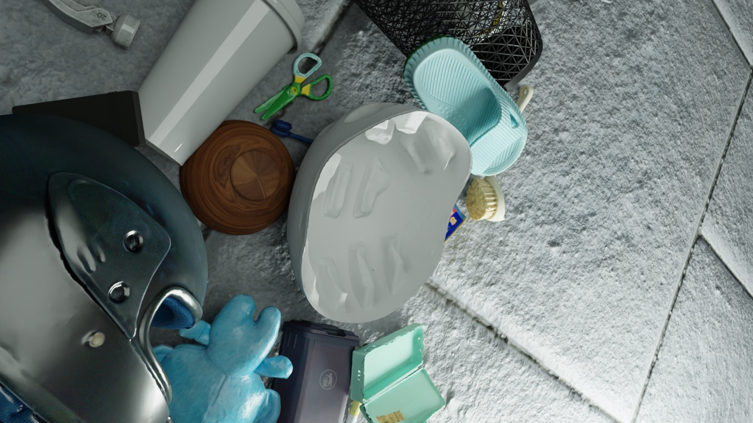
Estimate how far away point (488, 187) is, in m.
0.884
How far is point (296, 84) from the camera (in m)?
0.716
